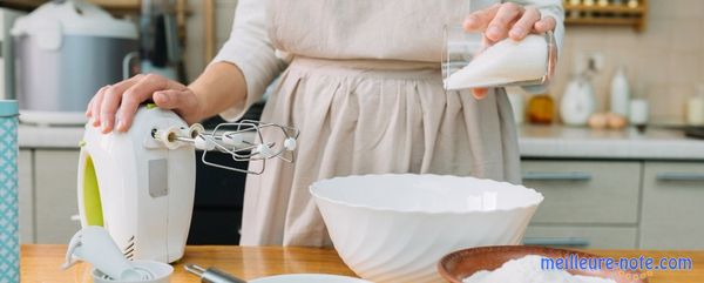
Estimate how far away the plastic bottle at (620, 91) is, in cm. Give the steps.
Edge pixels: (619, 66), (619, 114)
True size ~ 15.1 cm
Size in pixels = 114 - 66 = 48 px
Focal length ~ 730 px
Depth = focal length * true size / size in pixels = 730 * 15.1 / 48 = 229.6 cm
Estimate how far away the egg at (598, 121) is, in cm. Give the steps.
Edge pixels: (587, 120), (607, 120)
True size ~ 5.9 cm
Size in pixels = 607 - 587 = 20 px
Depth = focal length * true size / size in pixels = 730 * 5.9 / 20 = 215.3 cm
